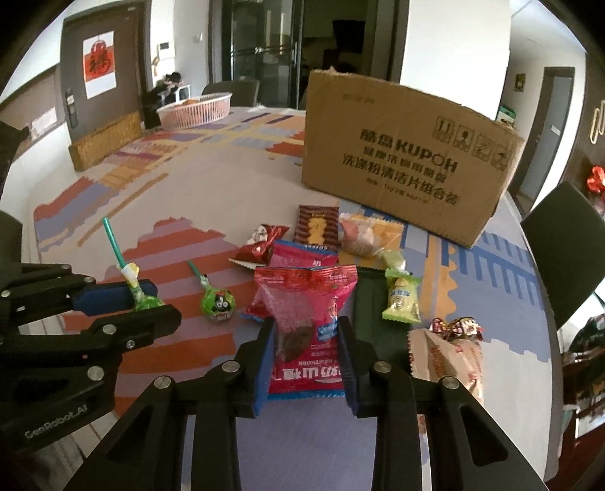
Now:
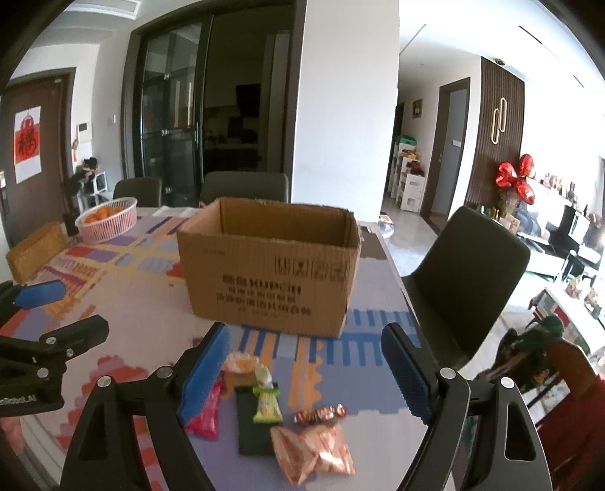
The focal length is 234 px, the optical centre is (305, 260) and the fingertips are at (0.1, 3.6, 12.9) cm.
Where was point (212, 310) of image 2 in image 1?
[330, 178]
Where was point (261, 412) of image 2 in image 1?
[396, 305]
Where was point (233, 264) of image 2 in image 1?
[381, 118]
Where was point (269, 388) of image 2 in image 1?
[407, 275]
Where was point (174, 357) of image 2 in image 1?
[268, 224]
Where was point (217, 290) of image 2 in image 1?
[348, 150]
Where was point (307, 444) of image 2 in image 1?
[463, 360]
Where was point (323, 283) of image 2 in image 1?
[482, 166]
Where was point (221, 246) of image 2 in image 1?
[371, 92]
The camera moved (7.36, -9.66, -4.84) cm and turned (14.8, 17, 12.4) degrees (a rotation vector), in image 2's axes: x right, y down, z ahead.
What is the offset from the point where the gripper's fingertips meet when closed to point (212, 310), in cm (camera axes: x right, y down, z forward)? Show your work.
Match in image 1: (330, 178)
Lens distortion: too large to triangulate
Estimated depth ~ 32.3 cm
Right of the camera ~ -13.9 cm
Down from the camera ~ 7.5 cm
Offset = (right, down, depth) - fingertips = (-13.9, 7.5, 32.3) - (0.1, 3.6, 12.9) = (-14.0, 3.9, 19.4) cm
If I closed now, would that point be between the fingertips? no
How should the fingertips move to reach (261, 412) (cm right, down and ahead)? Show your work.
Match in image 1: (396, 305)
Lens distortion: too large to triangulate
Estimated depth ~ 20.2 cm
Right of the camera ~ -4.6 cm
Down from the camera ~ 15.9 cm
Offset = (right, down, depth) - fingertips = (-4.6, 15.9, 20.2) - (0.1, 3.6, 12.9) = (-4.7, 12.3, 7.3) cm
If I closed now, would that point be between the fingertips? no
